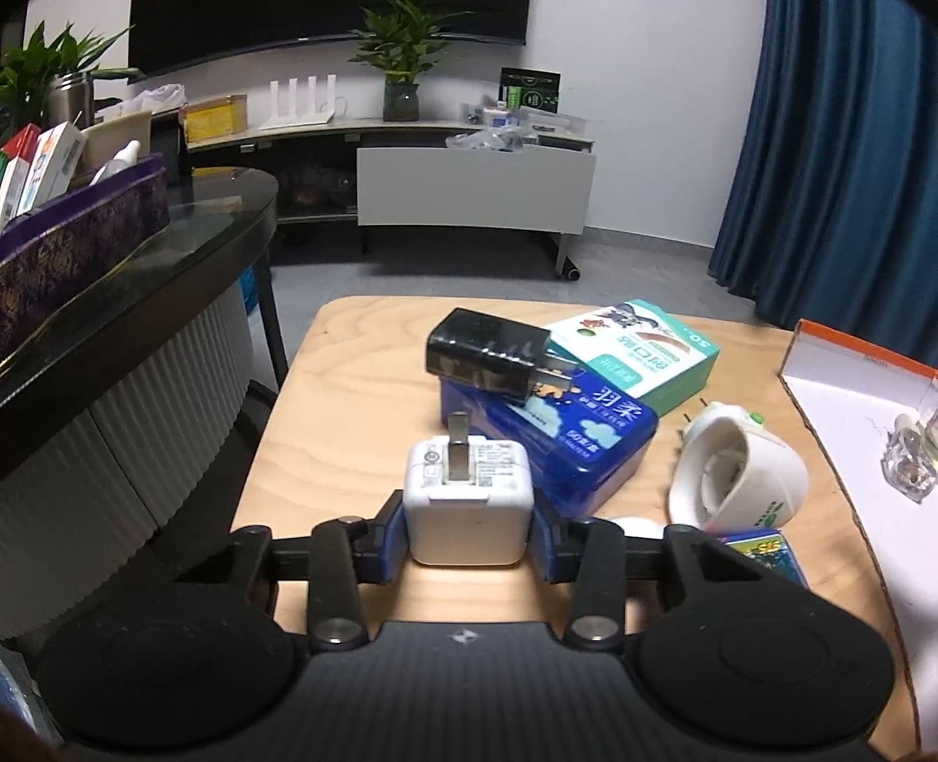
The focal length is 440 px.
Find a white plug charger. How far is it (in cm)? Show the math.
Location: (469, 499)
Opposite edges: (403, 491), (533, 494)
Size in pixels = √((533 - 403)² + (494 - 491)²) = 130 px
Physical size ≈ 3.6 cm
Distance from the camera = focal length · physical size / size in pixels = 440 · 3.6 / 130 = 12.2 cm
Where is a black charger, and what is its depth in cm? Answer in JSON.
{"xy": [490, 357], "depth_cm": 17.7}
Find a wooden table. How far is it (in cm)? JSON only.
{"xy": [352, 410], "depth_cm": 22.7}
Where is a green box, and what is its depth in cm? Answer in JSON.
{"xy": [639, 357], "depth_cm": 22.9}
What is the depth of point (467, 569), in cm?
16.4
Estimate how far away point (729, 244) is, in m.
1.422
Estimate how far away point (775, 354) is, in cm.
31.6
